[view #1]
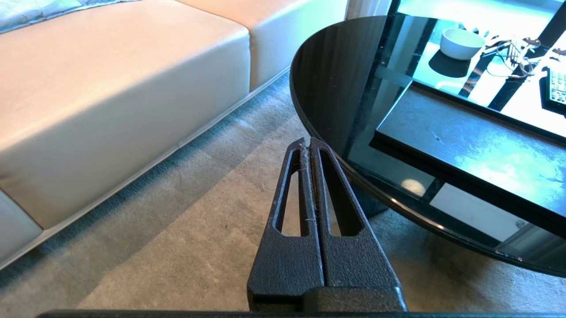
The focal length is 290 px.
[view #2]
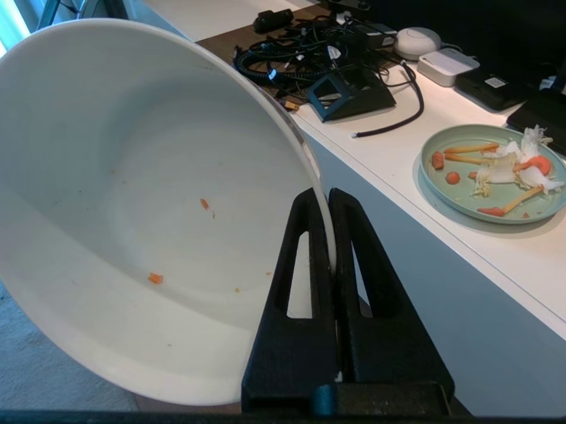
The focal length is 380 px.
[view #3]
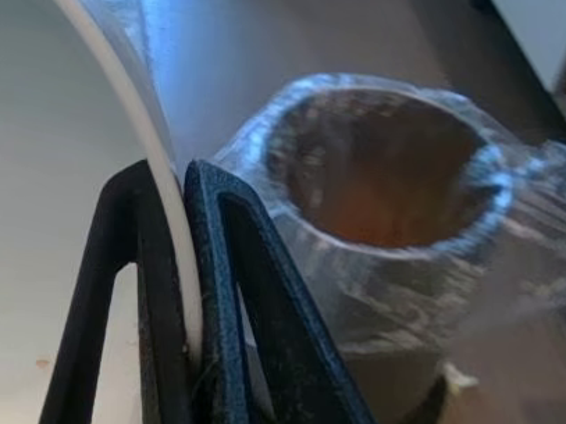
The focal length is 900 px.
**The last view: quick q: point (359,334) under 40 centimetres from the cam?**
no

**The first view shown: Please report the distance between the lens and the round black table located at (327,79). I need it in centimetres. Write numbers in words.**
seventy-one centimetres

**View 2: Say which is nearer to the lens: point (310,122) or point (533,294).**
point (533,294)

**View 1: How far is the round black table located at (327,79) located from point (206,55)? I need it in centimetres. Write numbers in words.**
thirty-seven centimetres

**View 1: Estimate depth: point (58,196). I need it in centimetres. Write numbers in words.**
sixty-seven centimetres

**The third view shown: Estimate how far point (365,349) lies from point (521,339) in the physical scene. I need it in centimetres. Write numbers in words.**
forty-one centimetres

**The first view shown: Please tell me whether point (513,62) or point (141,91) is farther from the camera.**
point (513,62)

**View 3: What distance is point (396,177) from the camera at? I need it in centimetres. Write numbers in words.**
eighty-two centimetres

